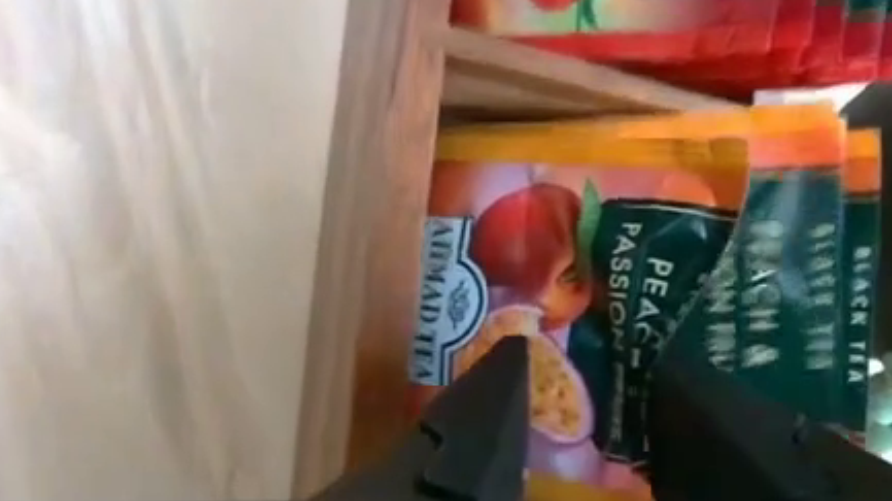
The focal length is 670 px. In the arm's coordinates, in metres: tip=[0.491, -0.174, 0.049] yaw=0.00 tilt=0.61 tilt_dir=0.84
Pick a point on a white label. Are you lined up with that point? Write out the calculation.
White label: at (452, 287)
Where the gripper would land if it went straight down: (594, 357)
Offset right in the image ≈ -0.019 m
Offset up in the image ≈ 0.011 m
Image right, in the arm's axes = (cos(yaw), sin(yaw)) = (cos(0.00), sin(0.00)) = (1.000, 0.000)
Image up, in the arm's axes = (-sin(yaw), cos(yaw)) = (0.000, 1.000)
Move = offset right · image right + offset up · image up = -0.019 · (1.000, 0.000) + 0.011 · (0.000, 1.000) = (-0.019, 0.011) m
Target = tip + move = (0.491, -0.174) + (-0.019, 0.011) = (0.472, -0.163) m
Distance to move = √((-0.019)² + 0.011²) = 0.022 m
Lined up (within 0.02 m)? 0.022 ≥ 0.02, so no
